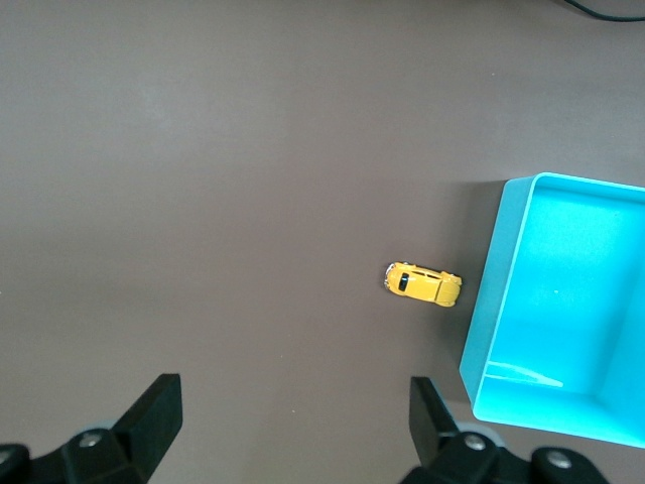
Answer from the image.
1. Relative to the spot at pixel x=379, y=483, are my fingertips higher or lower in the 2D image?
Higher
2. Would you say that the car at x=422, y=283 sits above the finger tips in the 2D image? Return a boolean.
True
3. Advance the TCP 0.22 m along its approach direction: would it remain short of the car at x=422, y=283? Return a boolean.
True
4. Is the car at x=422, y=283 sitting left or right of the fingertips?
Right
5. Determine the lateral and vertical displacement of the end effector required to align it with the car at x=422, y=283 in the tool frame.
Right by 0.150 m, down by 0.040 m
